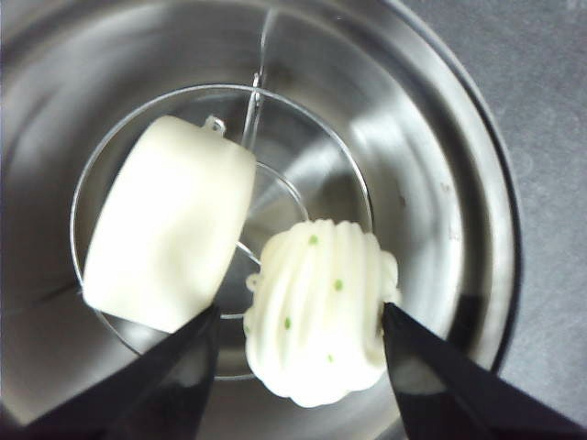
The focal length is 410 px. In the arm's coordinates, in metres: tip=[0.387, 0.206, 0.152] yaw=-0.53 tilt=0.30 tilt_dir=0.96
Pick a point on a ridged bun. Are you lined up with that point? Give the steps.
Ridged bun: at (302, 316)
Where the gripper would land: (303, 316)
Gap right in the picture ≈ -0.001 m
Gap up in the picture ≈ -0.001 m
Picture right, in the arm's axes = (cos(yaw), sin(yaw)) = (cos(-0.53), sin(-0.53)) = (0.863, -0.506)
Picture up, in the arm's axes = (-sin(yaw), cos(yaw)) = (0.506, 0.863)
Move = gap right × picture right + gap up × picture up = -0.001 × (0.863, -0.506) + (-0.001) × (0.506, 0.863) = (-0.001, 0.000) m
Target = tip + move = (0.387, 0.206) + (-0.001, 0.000) = (0.386, 0.206) m
Length of the move = √((-0.001)² + 0.000²) = 0.001 m
Lined up (within 0.02 m)? 0.001 < 0.02, so yes
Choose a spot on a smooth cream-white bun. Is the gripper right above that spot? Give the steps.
Smooth cream-white bun: at (170, 225)
Where the gripper would land: (303, 316)
Gap right in the picture ≈ -0.037 m
Gap up in the picture ≈ 0.028 m
Picture right, in the arm's axes = (cos(yaw), sin(yaw)) = (cos(-0.53), sin(-0.53)) = (0.863, -0.506)
Picture up, in the arm's axes = (-sin(yaw), cos(yaw)) = (0.506, 0.863)
Move = gap right × picture right + gap up × picture up = -0.037 × (0.863, -0.506) + 0.028 × (0.506, 0.863) = (-0.018, 0.043) m
Target = tip + move = (0.387, 0.206) + (-0.018, 0.043) = (0.369, 0.249) m
Length of the move = √((-0.018)² + 0.043²) = 0.047 m
Lined up (within 0.02 m)? 0.047 ≥ 0.02, so no
